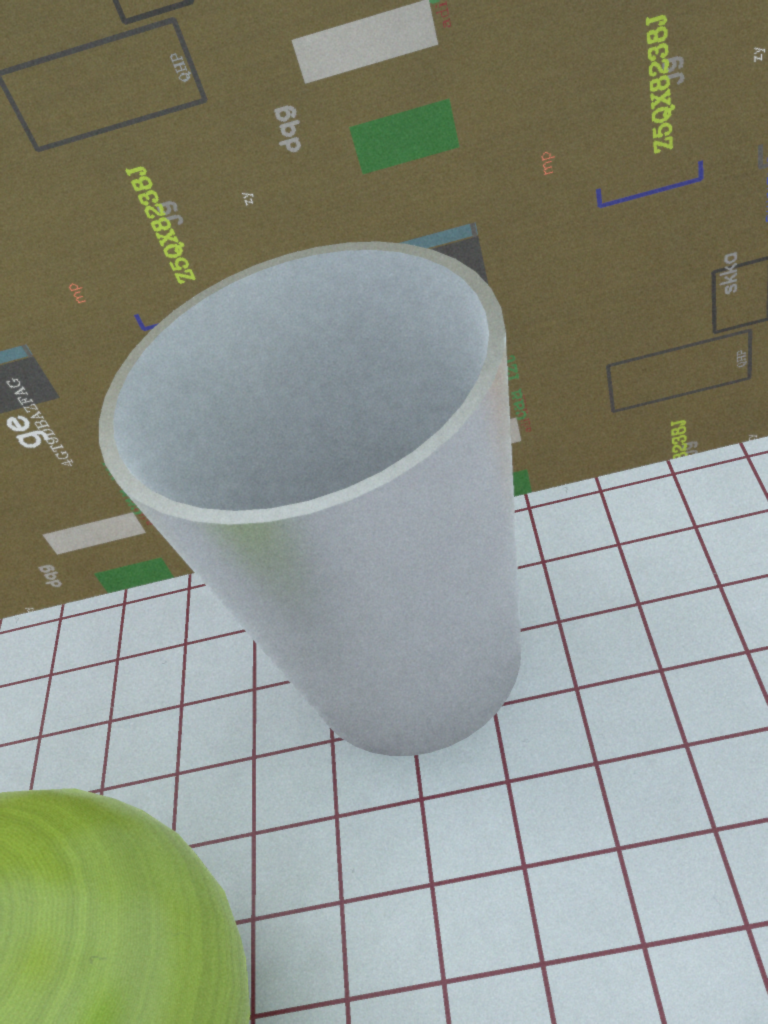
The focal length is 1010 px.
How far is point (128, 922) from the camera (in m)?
0.166
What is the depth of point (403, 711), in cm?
22.5
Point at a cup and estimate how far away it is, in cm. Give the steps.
Location: (320, 418)
Edge pixels: (216, 284), (520, 635)
Span in the image = √((520 - 216)² + (635 - 284)²) = 464 px
Actual span ≈ 10.8 cm
Distance from the camera = focal length · actual span / span in the image = 1010 · 10.8 / 464 = 23.5 cm
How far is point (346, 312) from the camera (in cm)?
22.6
